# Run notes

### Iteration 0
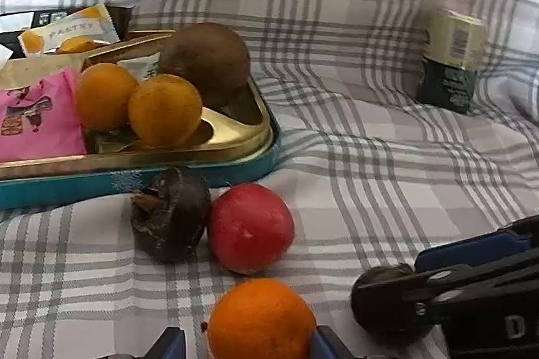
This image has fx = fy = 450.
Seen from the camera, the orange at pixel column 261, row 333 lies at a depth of 15 centimeters.

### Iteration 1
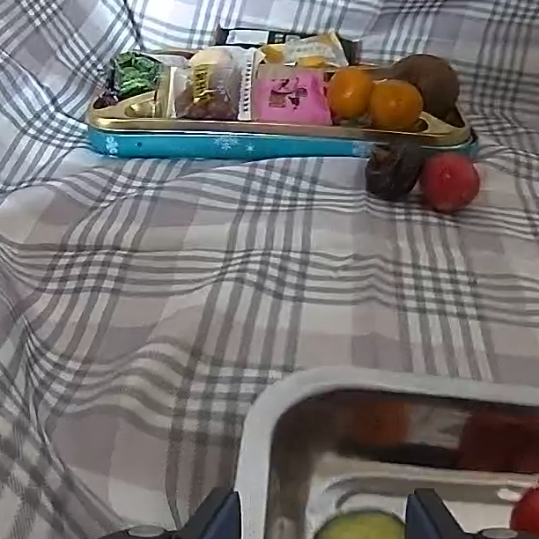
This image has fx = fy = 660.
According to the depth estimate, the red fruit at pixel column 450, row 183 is 42 centimeters from the camera.
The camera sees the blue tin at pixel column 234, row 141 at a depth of 46 centimeters.
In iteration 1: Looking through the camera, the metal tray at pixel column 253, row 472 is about 23 centimeters away.
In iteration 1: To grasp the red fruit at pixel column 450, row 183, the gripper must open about 4 centimeters.
